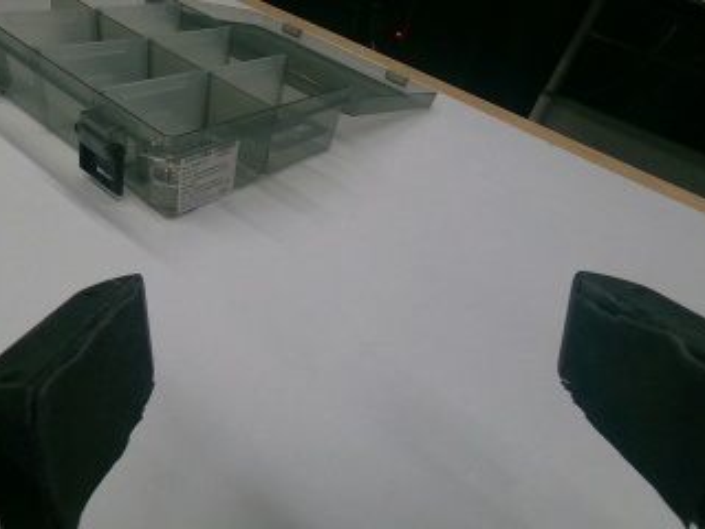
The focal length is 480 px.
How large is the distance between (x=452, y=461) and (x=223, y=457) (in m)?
0.074

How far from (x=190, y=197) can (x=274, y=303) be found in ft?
0.213

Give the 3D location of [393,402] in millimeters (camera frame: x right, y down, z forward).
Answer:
(14, 49, 172)

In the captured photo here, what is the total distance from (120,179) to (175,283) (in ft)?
0.185

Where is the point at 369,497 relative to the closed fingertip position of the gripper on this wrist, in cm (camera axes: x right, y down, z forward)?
(0.5, 6.3, 3.0)

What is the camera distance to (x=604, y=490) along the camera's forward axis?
0.169m

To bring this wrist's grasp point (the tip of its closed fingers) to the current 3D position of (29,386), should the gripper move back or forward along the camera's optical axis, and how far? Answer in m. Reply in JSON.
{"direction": "back", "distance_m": 0.059}

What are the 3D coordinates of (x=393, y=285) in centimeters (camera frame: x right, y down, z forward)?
(1.8, 0.9, 21.8)

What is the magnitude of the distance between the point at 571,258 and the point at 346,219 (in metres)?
0.133

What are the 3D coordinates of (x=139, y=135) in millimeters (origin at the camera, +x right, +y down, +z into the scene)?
(-86, -52, 186)

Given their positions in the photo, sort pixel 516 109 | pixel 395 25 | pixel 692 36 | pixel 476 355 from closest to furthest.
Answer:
pixel 476 355
pixel 692 36
pixel 516 109
pixel 395 25

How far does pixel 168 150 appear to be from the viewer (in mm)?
184

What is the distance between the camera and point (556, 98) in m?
1.527

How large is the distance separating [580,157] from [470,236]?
0.194 m

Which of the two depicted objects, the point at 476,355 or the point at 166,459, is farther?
the point at 476,355

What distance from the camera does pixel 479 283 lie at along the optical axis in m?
0.238

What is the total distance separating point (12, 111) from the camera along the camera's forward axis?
240 millimetres

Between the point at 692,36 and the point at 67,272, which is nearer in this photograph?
the point at 67,272

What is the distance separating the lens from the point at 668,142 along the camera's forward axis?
4.779ft

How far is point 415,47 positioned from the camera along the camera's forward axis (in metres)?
1.695

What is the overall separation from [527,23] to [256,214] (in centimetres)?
152.4

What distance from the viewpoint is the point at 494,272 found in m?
0.249

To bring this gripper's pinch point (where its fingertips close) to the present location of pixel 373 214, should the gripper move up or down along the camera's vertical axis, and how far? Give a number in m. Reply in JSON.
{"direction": "up", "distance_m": 0.033}

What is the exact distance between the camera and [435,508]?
0.147 meters

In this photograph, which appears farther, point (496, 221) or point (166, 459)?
point (496, 221)

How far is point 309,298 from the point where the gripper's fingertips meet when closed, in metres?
0.087

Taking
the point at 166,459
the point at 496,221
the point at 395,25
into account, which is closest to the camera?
the point at 166,459
